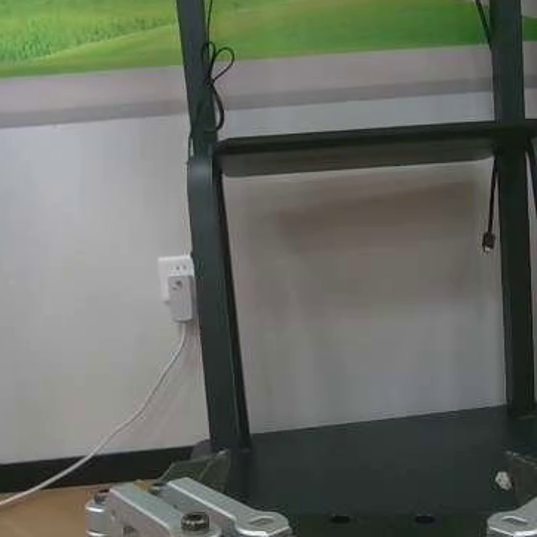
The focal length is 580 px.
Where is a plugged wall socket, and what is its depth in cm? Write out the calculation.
Pixel: (177, 273)
Edges: (175, 257), (175, 321)
Apparent span = 321 − 257 = 64 px
Physical span ≈ 12.1 cm
Depth = focal length × physical span ÷ apparent span = 580 × 12.1 ÷ 64 = 109.7 cm
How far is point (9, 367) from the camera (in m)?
1.11
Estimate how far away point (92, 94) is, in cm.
104.3
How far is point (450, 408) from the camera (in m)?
1.19
